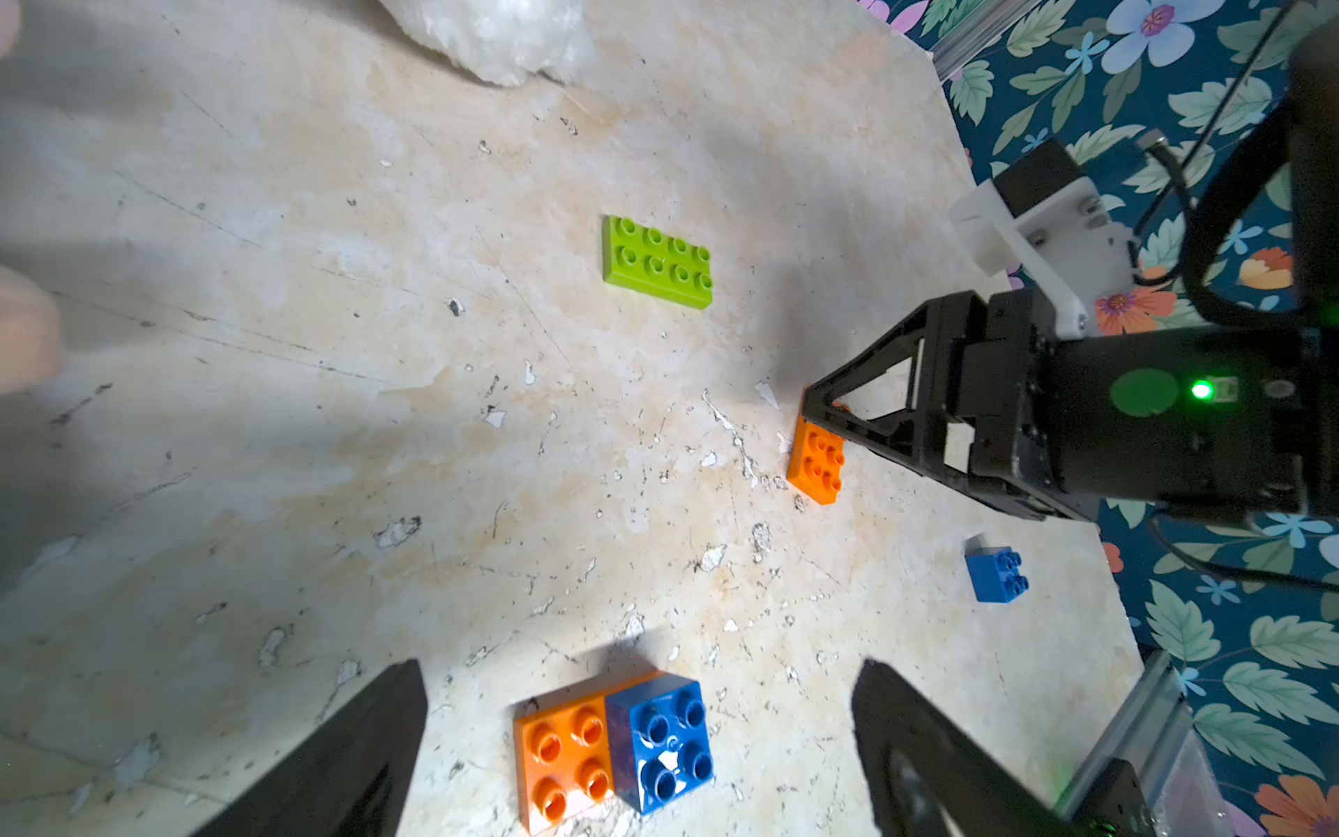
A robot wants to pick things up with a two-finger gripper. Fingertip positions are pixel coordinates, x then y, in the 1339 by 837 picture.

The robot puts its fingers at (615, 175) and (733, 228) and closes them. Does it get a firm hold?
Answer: No

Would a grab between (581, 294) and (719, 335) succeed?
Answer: No

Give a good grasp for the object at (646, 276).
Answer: [[656, 224], [658, 315]]

